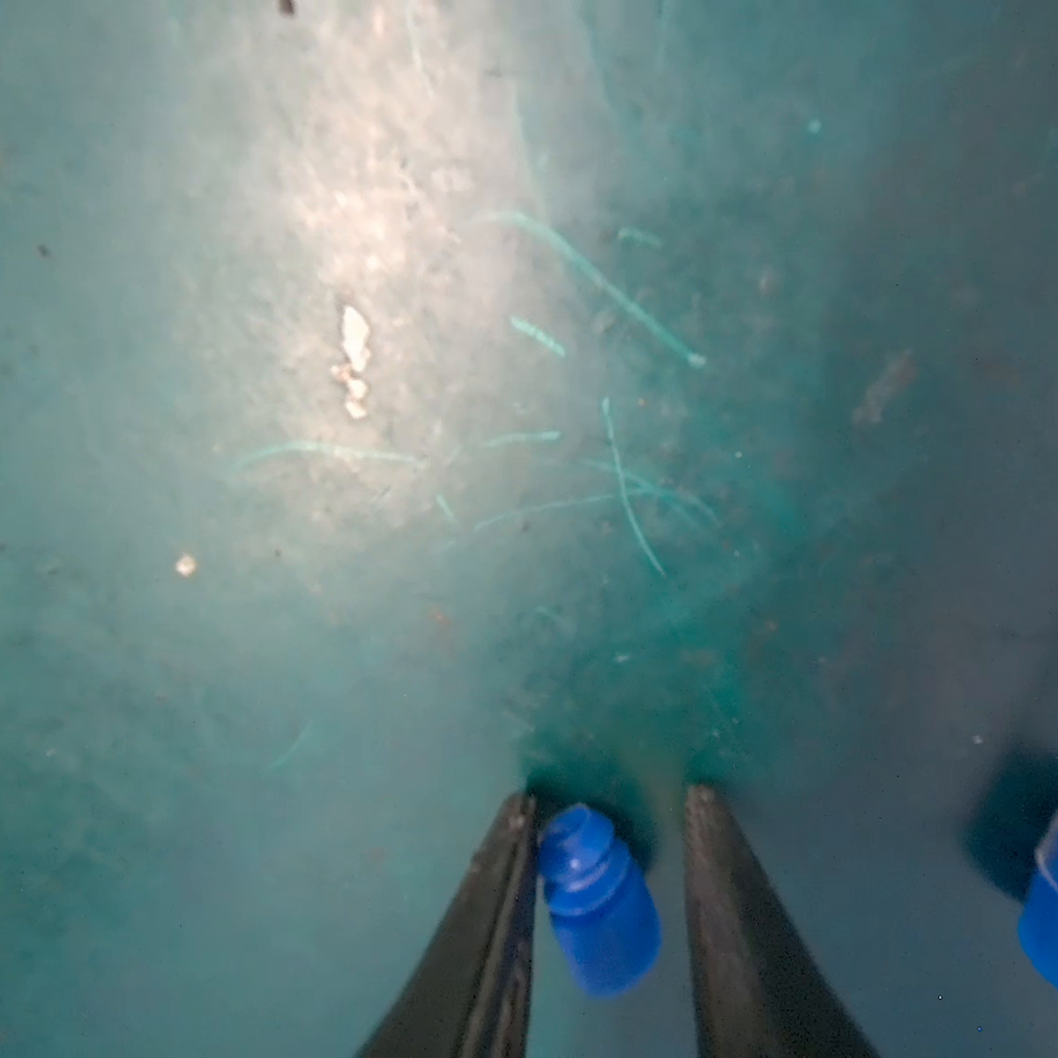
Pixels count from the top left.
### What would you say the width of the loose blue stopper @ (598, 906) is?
About 0.6in

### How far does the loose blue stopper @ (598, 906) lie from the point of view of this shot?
About 3.5in

